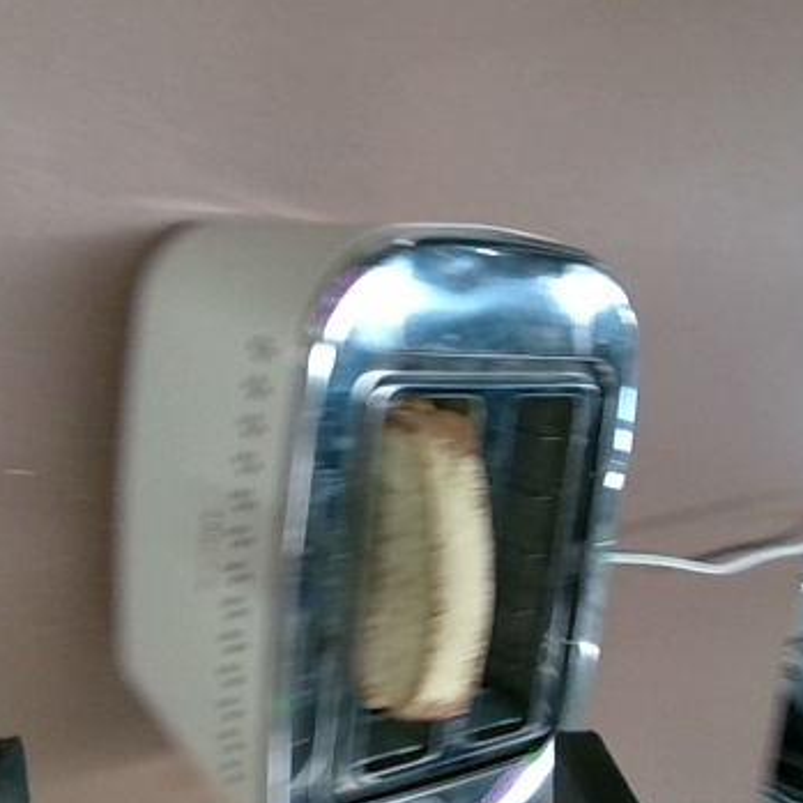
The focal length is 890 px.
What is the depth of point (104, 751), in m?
0.460
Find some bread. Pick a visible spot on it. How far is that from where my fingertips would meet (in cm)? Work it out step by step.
Where the fingertips would meet: pixel (292, 751), depth ≈ 16.4 cm
Bread: pixel (424, 620), depth ≈ 28.6 cm
Forward = object depth − fingertip depth = 28.6 − 16.4 = 12.2 cm
Right of the fingertips ≈ 3.4 cm
Down from the fingertips ≈ 0.2 cm
Distance = √(forward² + right² + down²) = √(12.2² + 3.4² + 0.2²) = 12.7 cm
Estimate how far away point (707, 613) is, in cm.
72.8
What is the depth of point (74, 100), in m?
0.386
